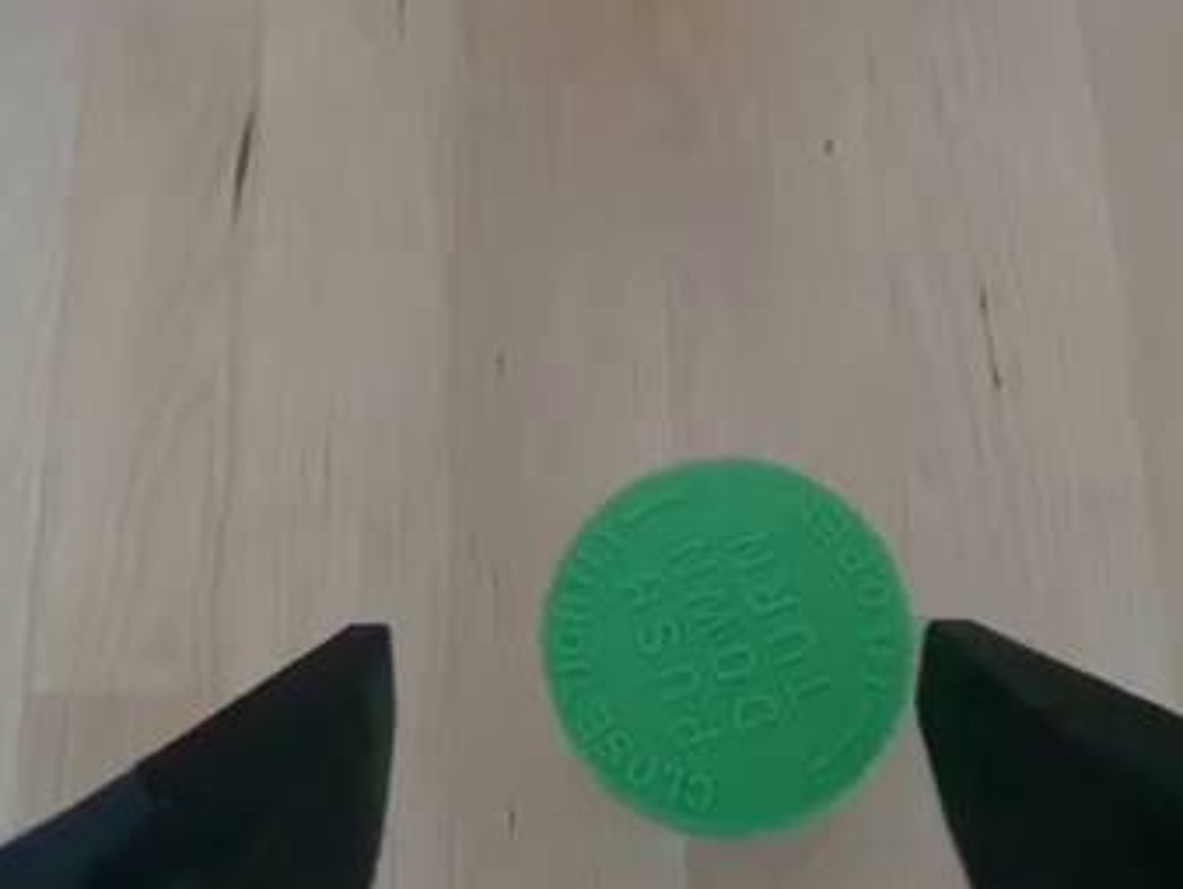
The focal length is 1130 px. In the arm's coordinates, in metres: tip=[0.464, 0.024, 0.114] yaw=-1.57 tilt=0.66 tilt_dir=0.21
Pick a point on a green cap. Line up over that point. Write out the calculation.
Green cap: at (726, 645)
Where the gripper would land: (694, 691)
Gap right in the picture ≈ 0.003 m
Gap up in the picture ≈ 0.005 m
Picture right, in the arm's axes = (cos(yaw), sin(yaw)) = (cos(-1.57), sin(-1.57)) = (0.001, -1.000)
Picture up, in the arm's axes = (-sin(yaw), cos(yaw)) = (1.000, 0.001)
Move = gap right · picture right + gap up · picture up = 0.003 · (0.001, -1.000) + 0.005 · (1.000, 0.001) = (0.005, -0.003) m
New position = tip + move = (0.464, 0.024) + (0.005, -0.003) = (0.469, 0.021) m
Length of the move = √(0.005² + (-0.003)²) = 0.006 m
Lined up to begin with (within 0.02 m)? 0.006 < 0.02, so yes
